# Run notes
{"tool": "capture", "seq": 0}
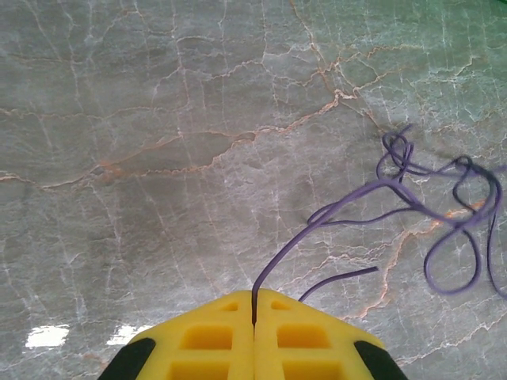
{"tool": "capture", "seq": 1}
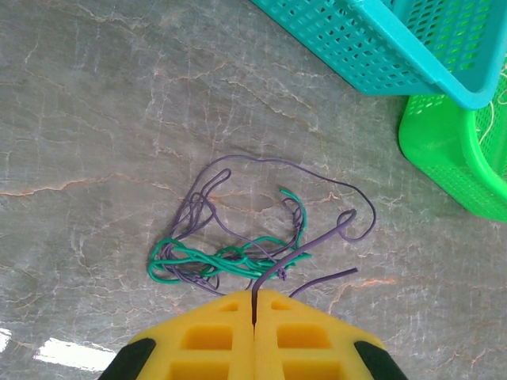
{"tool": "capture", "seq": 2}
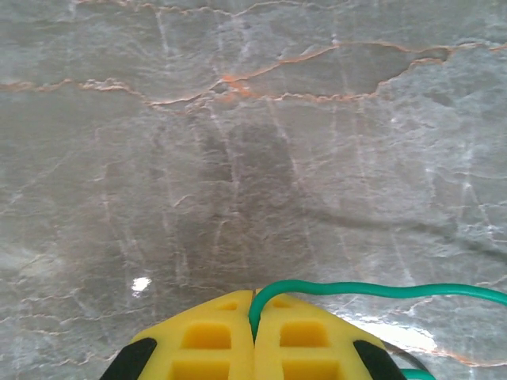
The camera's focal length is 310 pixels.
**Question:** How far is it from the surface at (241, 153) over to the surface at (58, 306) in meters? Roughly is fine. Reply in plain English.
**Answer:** Straight-line distance, the surface at (241, 153) to the surface at (58, 306): 0.08 m.

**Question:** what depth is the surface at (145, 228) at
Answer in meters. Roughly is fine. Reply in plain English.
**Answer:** Looking through the camera, the surface at (145, 228) is about 0.10 m away.

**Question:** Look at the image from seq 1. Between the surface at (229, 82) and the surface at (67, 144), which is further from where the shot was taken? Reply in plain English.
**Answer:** Between the surface at (67, 144) and the surface at (229, 82), the object deeper in the scene is the surface at (229, 82).

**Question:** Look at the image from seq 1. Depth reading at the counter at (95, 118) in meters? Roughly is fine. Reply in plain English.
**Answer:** The counter at (95, 118) has a depth from the camera of 0.21 m.

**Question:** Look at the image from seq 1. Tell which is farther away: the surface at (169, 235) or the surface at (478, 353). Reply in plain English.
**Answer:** Of the surface at (169, 235) and the surface at (478, 353), the more remote from the camera is the surface at (478, 353).

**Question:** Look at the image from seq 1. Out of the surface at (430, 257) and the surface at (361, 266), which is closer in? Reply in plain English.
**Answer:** Of the surface at (430, 257) and the surface at (361, 266), the one in front from the camera's view is the surface at (361, 266).

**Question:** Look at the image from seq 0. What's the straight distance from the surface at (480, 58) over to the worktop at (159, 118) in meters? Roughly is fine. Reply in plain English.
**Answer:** The Euclidean distance from the surface at (480, 58) to the worktop at (159, 118) measures 0.21 m.

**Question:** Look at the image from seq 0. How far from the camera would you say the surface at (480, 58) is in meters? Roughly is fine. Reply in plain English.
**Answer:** The surface at (480, 58) is at a depth of 0.20 m.

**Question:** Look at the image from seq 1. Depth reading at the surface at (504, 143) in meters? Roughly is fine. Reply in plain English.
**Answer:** Measured from the camera, the surface at (504, 143) is 0.44 m away.

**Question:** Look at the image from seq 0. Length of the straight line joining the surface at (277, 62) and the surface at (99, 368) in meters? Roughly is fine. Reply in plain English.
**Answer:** The distance of the surface at (277, 62) from the surface at (99, 368) is about 0.17 m.

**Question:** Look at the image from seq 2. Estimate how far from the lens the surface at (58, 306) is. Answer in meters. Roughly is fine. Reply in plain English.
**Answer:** The surface at (58, 306) lies at roughly 0.11 m from the camera.

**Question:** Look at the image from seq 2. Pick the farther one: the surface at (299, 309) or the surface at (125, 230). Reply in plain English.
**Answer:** Checking the surface at (299, 309) against the surface at (125, 230), the farther from the camera turns out to be the surface at (125, 230).

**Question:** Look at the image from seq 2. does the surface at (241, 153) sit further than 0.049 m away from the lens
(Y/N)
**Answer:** Y

